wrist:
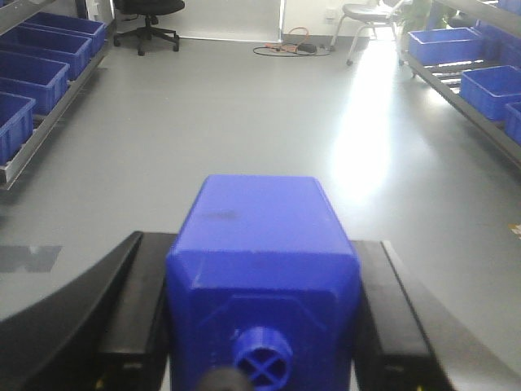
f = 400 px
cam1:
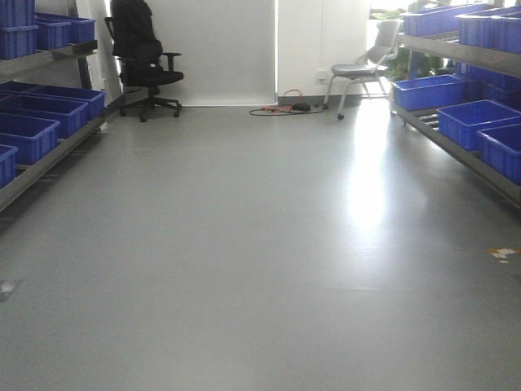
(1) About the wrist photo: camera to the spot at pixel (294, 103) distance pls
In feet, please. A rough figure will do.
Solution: 9 ft
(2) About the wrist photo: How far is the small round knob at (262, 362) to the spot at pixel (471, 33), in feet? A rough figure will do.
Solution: 12 ft
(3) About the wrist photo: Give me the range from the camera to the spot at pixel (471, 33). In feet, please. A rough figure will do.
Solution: 10 ft
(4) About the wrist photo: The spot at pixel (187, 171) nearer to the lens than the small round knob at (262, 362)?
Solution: no
